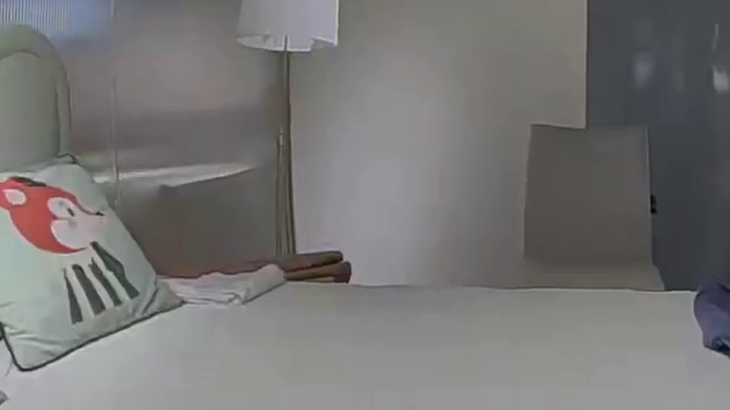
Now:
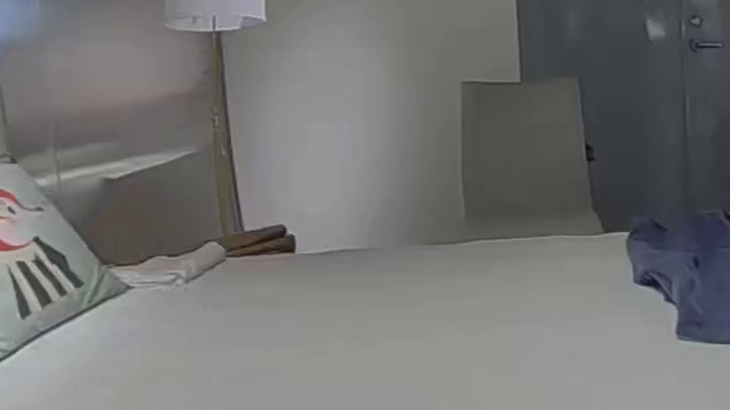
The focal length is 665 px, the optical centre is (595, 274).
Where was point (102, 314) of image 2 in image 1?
[155, 327]
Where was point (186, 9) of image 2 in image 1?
[259, 27]
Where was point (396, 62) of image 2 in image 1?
[463, 97]
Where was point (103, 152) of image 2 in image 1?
[165, 160]
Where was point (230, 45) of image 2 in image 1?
[298, 66]
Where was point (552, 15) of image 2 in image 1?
[621, 63]
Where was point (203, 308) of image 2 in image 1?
[261, 332]
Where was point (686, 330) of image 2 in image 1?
out of view
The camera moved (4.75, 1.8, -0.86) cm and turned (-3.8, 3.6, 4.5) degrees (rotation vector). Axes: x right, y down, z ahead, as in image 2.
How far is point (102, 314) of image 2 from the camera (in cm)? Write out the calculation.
Same point in image 1: (155, 327)
Lens distortion: too large to triangulate
Estimated depth ≈ 99.1 cm
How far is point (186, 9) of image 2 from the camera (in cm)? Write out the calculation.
Same point in image 1: (259, 27)
Lens distortion: too large to triangulate
Estimated depth ≈ 186.2 cm
